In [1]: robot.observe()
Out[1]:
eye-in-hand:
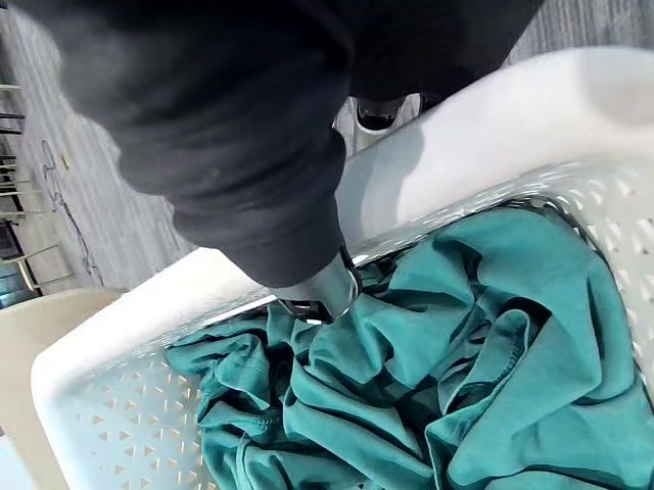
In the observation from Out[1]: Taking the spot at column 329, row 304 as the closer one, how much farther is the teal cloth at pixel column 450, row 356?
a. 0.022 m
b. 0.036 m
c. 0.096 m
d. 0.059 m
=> d
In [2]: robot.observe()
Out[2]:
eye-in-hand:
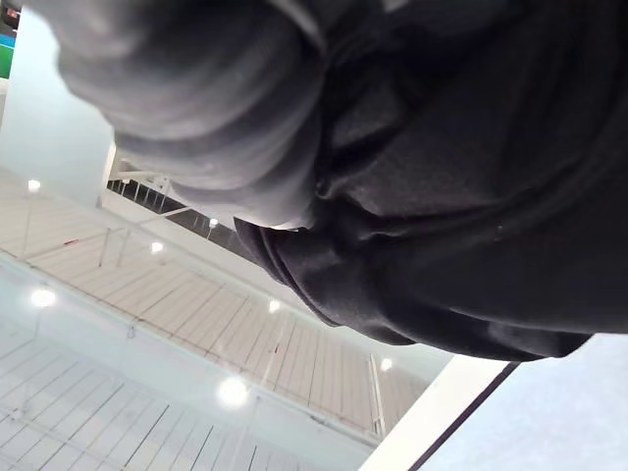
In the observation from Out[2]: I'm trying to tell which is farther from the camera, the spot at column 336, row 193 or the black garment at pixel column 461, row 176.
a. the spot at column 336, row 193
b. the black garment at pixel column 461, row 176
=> a
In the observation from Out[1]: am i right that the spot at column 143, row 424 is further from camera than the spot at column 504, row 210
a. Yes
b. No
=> a
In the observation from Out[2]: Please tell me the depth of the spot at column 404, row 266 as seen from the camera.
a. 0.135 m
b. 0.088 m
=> b
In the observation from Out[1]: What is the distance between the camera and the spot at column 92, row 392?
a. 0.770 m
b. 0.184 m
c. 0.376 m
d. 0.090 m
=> b
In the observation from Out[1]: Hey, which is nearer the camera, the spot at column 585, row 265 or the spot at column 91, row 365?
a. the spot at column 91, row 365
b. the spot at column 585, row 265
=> b
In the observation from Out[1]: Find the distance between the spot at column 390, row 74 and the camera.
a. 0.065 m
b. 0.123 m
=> a
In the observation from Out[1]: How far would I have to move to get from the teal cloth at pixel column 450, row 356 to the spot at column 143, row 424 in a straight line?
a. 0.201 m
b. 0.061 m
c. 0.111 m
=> a
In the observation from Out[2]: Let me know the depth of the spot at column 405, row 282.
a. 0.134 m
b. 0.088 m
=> b
